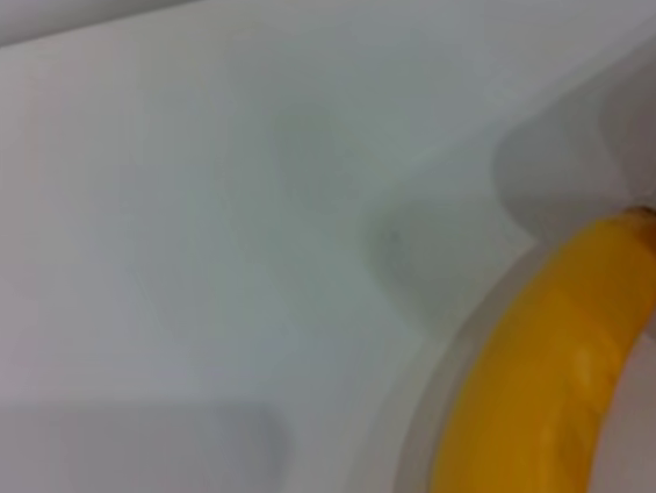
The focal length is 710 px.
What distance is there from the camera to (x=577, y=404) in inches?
7.86

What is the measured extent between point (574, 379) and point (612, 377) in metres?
0.01

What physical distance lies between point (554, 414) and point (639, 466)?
0.06 m

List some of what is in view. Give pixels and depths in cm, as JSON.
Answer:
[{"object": "banana", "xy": [545, 397], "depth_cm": 19.8}]

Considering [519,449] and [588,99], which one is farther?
[588,99]

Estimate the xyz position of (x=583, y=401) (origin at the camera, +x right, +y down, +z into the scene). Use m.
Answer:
(0.072, 0.044, 0.201)

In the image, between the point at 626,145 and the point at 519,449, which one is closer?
the point at 519,449

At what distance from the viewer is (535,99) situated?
326 mm

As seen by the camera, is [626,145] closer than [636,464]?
No

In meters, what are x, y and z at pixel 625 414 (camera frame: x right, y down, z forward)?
(0.100, 0.057, 0.240)

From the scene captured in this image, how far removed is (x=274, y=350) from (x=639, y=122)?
20.8 cm

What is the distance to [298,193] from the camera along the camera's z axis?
27.5cm

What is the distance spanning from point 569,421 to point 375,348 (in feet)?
0.23

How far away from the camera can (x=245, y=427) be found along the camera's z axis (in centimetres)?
22.0

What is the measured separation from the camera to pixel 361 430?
225mm

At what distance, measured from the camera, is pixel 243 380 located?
0.750 feet

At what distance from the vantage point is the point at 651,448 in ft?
0.77

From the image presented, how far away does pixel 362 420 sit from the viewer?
0.746 ft
